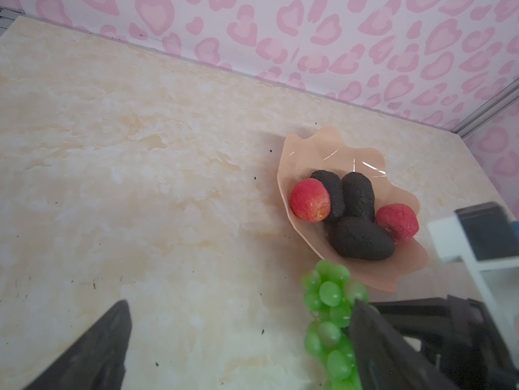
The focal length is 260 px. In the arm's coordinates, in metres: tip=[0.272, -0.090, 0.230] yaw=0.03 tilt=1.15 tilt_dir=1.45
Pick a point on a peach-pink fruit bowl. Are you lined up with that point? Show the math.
Peach-pink fruit bowl: pixel (326, 151)
Going straight down, the gripper lands at: (166, 360)
Error right in the picture ≈ 0.231 m
Error up in the picture ≈ 0.286 m
Picture right, in the arm's axes = (cos(yaw), sin(yaw)) = (cos(0.03), sin(0.03)) = (1.000, 0.030)
Picture up, in the arm's axes = (-sin(yaw), cos(yaw)) = (-0.030, 1.000)
Move = error right * picture right + error up * picture up = 0.231 * (1.000, 0.030) + 0.286 * (-0.030, 1.000) = (0.222, 0.293) m
New position = tip + move = (0.272, -0.090) + (0.222, 0.293) = (0.494, 0.203) m
Distance to move = sqrt(0.222^2 + 0.293^2) = 0.368 m
Lined up (within 0.02 m)? 0.368 >= 0.02, so no
